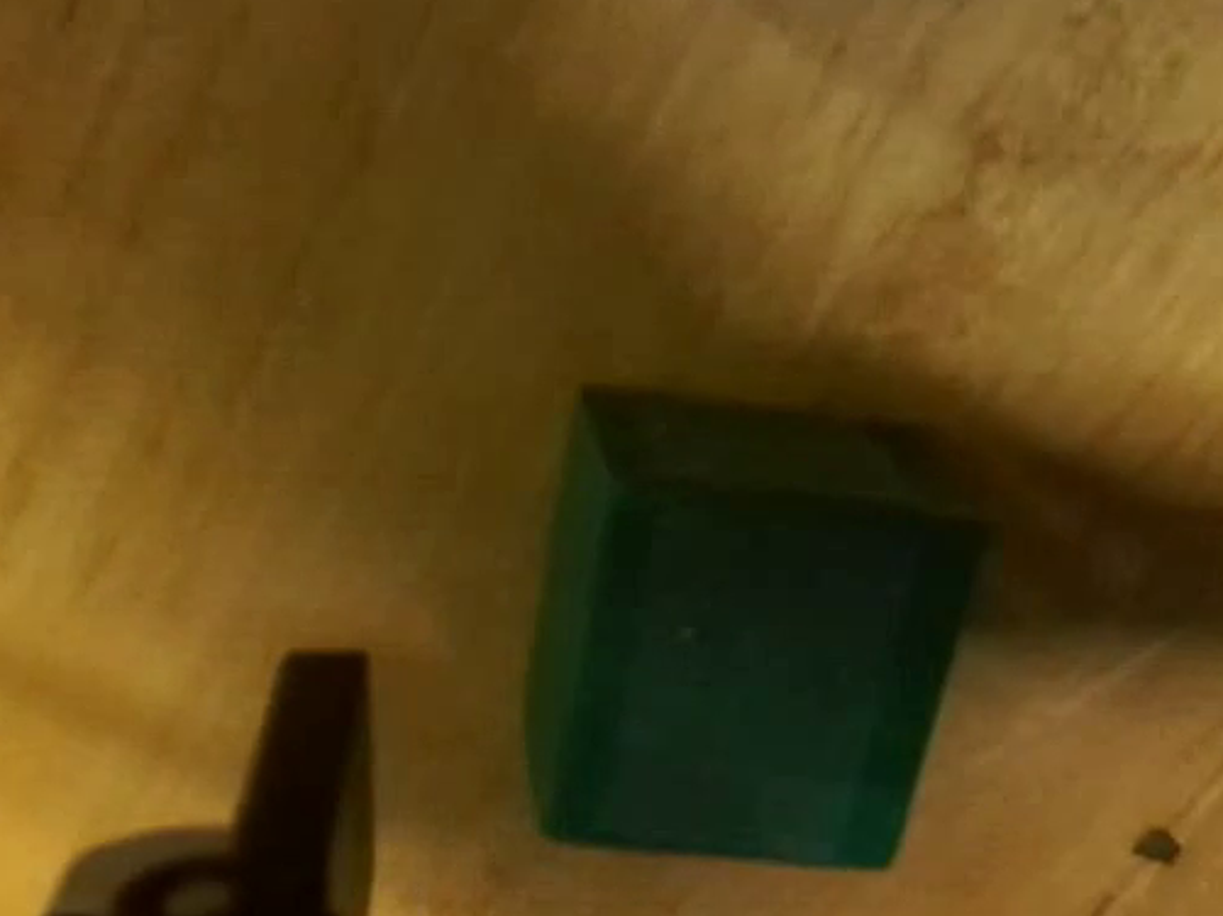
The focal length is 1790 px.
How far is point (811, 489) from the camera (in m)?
0.151
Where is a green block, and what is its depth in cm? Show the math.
Position in the image: (765, 675)
Opposite edges: (718, 855), (789, 414)
Span in the image = √((789 − 718)² + (855 − 414)²) = 447 px
Actual span ≈ 4.1 cm
Depth = focal length × actual span ÷ span in the image = 1790 × 4.1 ÷ 447 = 16.4 cm
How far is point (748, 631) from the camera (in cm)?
15.4
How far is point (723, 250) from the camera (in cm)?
16.6
